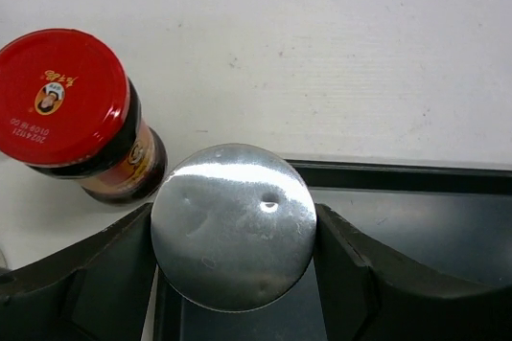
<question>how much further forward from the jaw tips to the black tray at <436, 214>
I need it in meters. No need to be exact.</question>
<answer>0.08 m</answer>
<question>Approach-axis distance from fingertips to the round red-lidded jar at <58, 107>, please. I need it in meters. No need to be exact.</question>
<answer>0.04 m</answer>
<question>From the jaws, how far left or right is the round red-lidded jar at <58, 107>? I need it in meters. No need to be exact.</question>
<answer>0.08 m left</answer>
